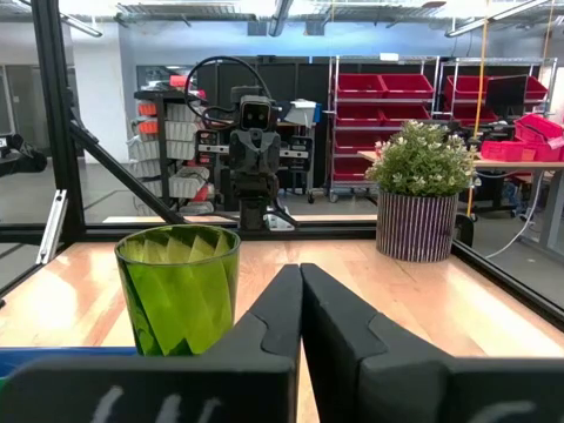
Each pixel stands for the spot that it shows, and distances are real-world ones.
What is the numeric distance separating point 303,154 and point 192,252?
378.5cm

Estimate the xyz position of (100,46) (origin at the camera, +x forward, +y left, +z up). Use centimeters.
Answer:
(494.5, 243.5, 221.1)

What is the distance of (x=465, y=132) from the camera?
2.900 m

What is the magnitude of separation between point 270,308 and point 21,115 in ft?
19.330

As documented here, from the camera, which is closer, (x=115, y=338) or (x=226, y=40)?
(x=115, y=338)

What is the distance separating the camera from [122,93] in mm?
5067

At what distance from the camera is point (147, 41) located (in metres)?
5.126

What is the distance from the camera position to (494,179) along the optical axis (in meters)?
3.697

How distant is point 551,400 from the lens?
1.45 inches

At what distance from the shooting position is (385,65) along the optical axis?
433.6cm

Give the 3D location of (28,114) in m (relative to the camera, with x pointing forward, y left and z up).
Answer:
(4.736, 3.296, 1.261)

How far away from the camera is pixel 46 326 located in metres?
0.442

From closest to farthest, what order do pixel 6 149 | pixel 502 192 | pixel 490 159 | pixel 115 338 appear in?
pixel 115 338, pixel 6 149, pixel 490 159, pixel 502 192

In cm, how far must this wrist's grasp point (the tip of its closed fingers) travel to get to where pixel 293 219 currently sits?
71.0

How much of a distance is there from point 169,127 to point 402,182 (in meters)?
2.284

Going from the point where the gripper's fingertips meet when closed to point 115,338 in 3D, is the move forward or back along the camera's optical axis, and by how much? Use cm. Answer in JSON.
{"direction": "forward", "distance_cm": 31.3}

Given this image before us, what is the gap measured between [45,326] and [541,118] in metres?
3.004

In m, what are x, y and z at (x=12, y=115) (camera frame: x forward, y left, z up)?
(4.717, 3.508, 1.245)

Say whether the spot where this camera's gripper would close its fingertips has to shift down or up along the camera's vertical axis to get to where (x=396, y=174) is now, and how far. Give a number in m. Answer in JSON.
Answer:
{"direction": "up", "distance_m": 0.080}

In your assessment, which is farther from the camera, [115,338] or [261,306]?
[115,338]

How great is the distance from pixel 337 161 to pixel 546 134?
1.905 metres

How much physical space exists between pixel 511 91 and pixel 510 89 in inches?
0.61

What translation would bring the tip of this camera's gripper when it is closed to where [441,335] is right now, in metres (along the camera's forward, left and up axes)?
(0.339, -0.179, -0.125)

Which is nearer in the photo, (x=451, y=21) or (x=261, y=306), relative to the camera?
(x=261, y=306)

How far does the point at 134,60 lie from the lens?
16.889ft

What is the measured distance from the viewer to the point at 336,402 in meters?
0.071

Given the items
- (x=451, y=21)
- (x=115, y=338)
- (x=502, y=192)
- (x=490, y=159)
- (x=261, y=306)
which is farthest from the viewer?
(x=451, y=21)
